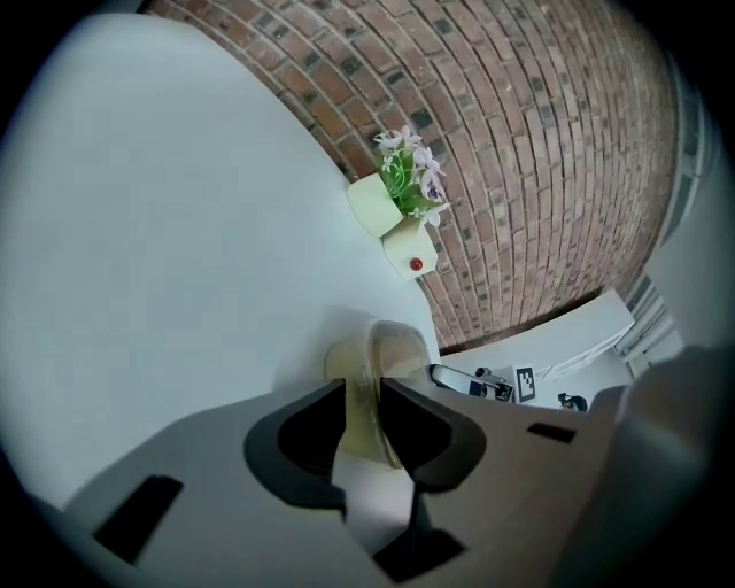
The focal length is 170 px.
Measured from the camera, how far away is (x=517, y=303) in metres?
0.72

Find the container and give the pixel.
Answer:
(385, 365)

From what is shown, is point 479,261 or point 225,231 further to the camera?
point 479,261

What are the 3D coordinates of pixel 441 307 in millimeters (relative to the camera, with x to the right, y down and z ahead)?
(349, 61, 758)

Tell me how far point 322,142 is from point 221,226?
1.279ft

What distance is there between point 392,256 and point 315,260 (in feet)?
0.80

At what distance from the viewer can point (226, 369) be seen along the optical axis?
0.08 meters

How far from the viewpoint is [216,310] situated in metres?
0.08

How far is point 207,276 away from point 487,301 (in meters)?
0.92

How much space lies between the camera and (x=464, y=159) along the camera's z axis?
0.34 m

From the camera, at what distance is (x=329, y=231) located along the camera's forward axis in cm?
22.3

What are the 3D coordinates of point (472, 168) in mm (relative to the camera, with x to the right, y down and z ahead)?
(278, -328, 349)

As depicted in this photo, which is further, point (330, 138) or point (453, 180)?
point (453, 180)

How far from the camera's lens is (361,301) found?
0.23m

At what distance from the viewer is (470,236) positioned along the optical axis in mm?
494

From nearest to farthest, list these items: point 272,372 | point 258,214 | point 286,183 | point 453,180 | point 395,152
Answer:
point 272,372
point 258,214
point 286,183
point 395,152
point 453,180

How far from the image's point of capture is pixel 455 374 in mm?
204

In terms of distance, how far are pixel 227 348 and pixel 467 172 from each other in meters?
0.57
